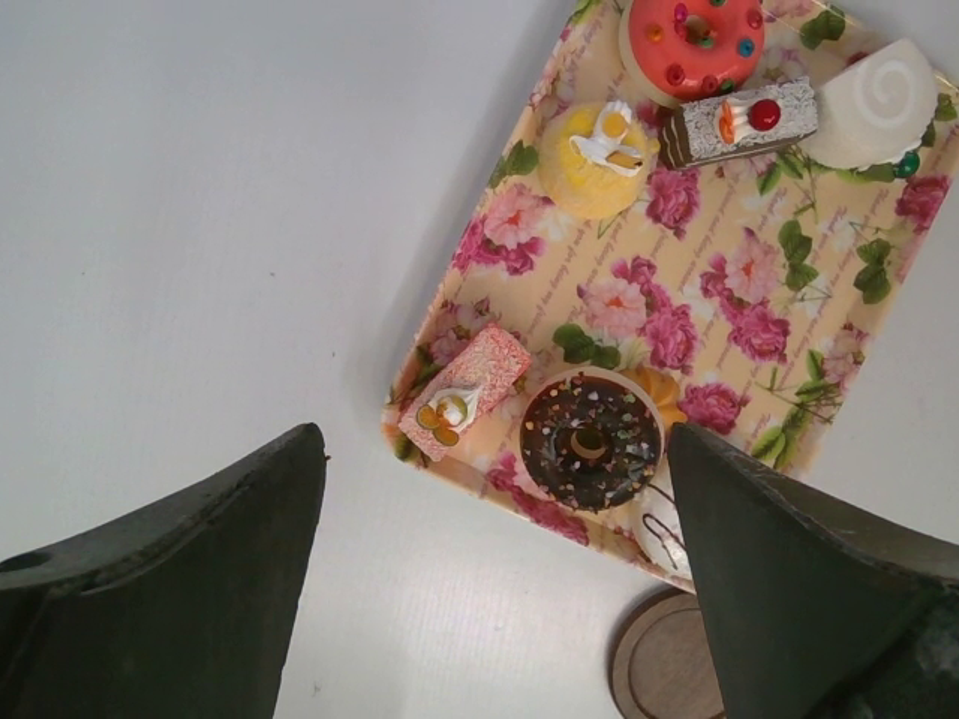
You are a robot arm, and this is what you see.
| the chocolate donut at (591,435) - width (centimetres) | 6.6 |
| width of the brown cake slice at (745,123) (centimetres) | 2.7 |
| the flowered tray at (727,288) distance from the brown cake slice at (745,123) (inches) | 3.3 |
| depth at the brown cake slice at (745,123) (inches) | 11.3 |
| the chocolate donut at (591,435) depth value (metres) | 0.297 |
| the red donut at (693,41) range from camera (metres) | 0.295 |
